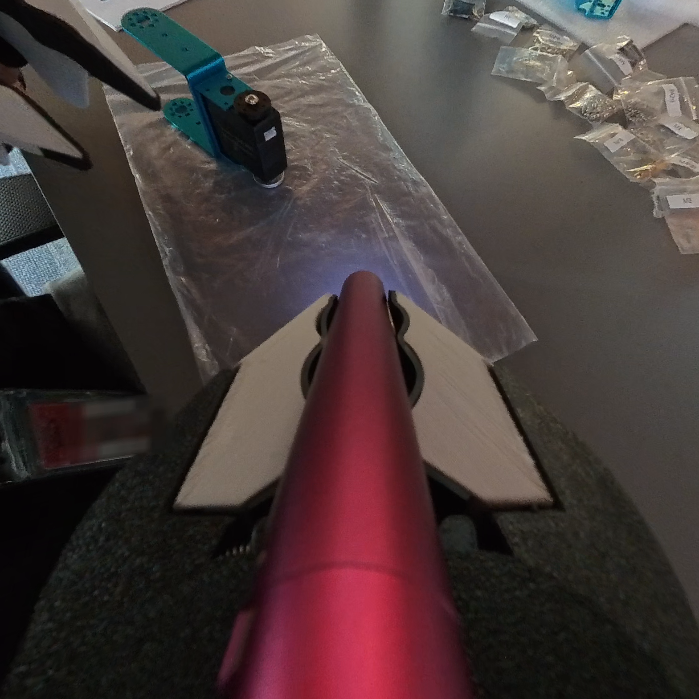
Query: Distance of the bracket at (190, 58) from camera < 0.3 m?
Result: Yes.
Query: Seen from the camera, which is farther off, the spot at pixel (271, 264) or the red electric screwdriver at (347, 530)?
Result: The spot at pixel (271, 264).
Query: Guess how far the bag at (333, 206) is from the lens. (Unit: m)
Result: 0.230 m.
Query: Tell me how far into the scene the spot at pixel (156, 326) sits, measured from the camera. (Unit: m)
Result: 0.199 m.
Query: Tell me if the spot at pixel (228, 136) is farther away than the spot at pixel (348, 83).
Result: No.
Query: How far apart are the bag at (333, 206) and the red electric screwdriver at (347, 530) in real space, point to point in m?
Result: 0.218 m.
Query: distance from camera to the spot at pixel (613, 294) in m?
Result: 0.209 m.
Query: what's the real distance the spot at pixel (653, 106) to the bracket at (190, 58)
(Unit: m)
Result: 0.342 m.
